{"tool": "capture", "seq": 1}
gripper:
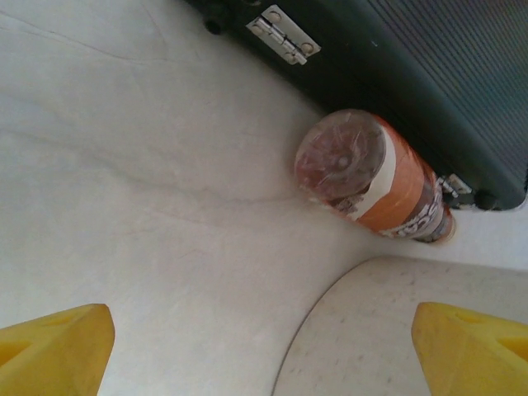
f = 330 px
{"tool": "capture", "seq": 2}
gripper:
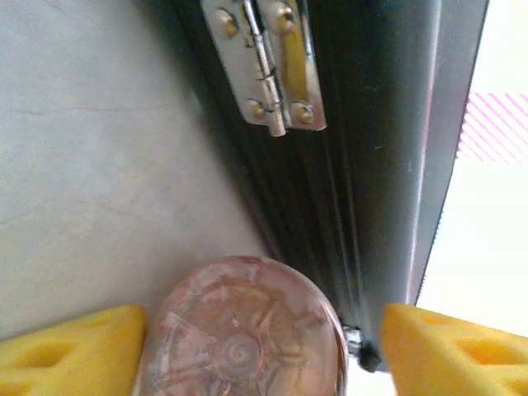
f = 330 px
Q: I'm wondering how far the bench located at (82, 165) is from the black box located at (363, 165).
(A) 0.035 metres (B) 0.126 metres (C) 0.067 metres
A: C
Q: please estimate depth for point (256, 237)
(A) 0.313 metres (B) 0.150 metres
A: B
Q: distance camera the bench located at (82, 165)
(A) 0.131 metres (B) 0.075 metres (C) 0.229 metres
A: B
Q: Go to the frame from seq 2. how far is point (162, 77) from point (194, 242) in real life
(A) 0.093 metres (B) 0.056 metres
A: B
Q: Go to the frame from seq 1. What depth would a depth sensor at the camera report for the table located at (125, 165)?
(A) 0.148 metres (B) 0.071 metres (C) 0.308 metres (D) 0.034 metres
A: A
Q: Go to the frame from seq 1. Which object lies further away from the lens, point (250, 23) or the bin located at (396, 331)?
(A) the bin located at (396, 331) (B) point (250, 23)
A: A
